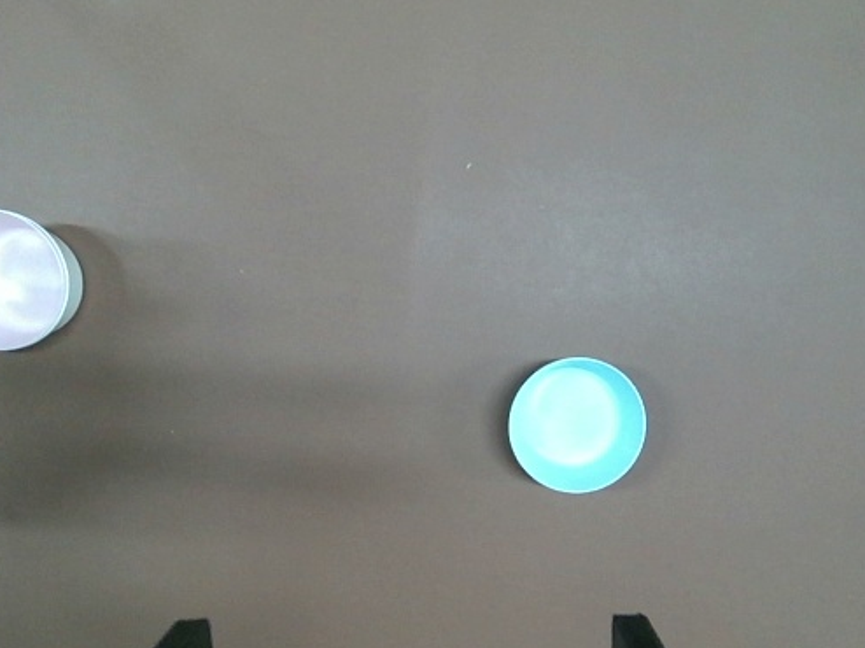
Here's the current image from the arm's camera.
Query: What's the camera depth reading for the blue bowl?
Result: 62.5 cm
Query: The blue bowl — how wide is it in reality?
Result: 12.1 cm
